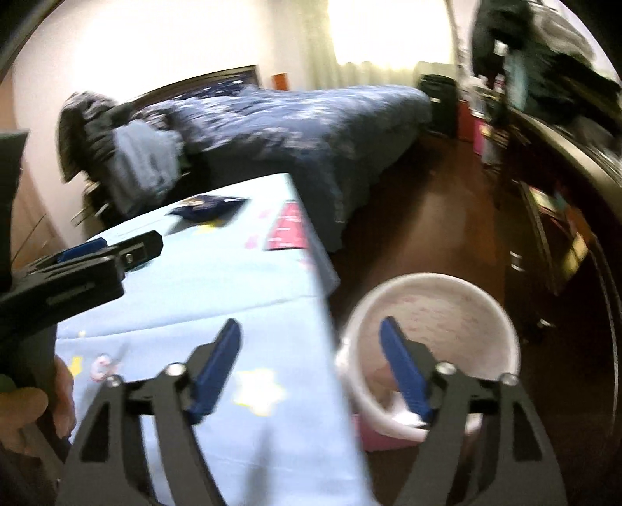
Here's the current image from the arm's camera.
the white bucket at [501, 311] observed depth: 23.6 cm
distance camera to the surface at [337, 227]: 74.0 cm
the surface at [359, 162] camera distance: 82.6 cm
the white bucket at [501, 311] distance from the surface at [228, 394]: 32.4 cm
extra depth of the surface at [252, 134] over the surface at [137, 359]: 47.2 cm
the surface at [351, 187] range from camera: 83.9 cm
